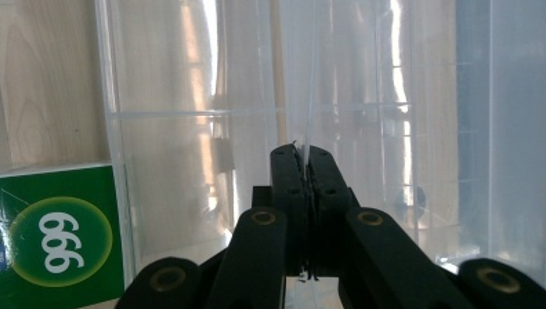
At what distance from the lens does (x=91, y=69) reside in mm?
241

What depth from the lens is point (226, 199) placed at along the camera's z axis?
0.287 m

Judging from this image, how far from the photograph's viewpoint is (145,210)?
0.861 ft

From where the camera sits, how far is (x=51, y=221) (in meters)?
0.171

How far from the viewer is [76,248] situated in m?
0.176

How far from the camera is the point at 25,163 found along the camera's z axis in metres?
0.229

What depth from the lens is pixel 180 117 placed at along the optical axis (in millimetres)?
269

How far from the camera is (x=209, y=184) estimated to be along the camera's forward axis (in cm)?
28.1

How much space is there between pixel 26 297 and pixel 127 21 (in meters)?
0.209

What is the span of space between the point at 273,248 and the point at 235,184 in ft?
0.750

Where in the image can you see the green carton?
(51, 236)

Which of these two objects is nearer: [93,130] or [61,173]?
[61,173]

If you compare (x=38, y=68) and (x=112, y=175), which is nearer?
(x=112, y=175)

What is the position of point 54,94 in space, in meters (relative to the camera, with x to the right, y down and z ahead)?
(-0.171, -0.047, 0.233)

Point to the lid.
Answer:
[304,151]

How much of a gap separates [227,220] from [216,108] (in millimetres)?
107

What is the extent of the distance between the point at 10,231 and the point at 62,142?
0.299 feet

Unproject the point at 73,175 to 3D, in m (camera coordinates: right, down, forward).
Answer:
(-0.116, 0.012, 0.173)
